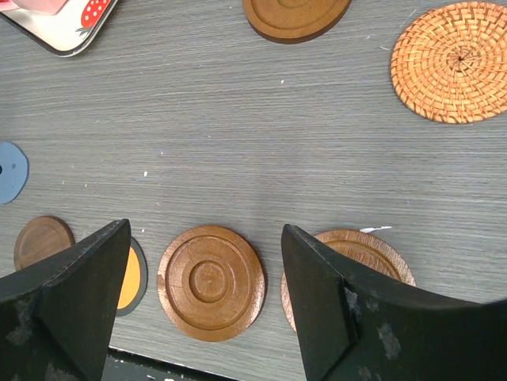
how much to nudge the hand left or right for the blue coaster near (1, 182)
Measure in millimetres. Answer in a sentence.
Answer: Lining my fingers up with the blue coaster near (1, 182) takes a sideways move of 273mm to the left.
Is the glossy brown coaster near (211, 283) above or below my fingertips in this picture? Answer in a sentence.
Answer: The glossy brown coaster near (211, 283) appears below the fingertips in the picture.
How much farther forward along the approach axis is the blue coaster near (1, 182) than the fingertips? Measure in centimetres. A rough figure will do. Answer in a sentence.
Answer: To be level with the blue coaster near (1, 182), the gripper must still advance 21cm.
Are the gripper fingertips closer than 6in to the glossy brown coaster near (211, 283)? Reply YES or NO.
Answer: NO
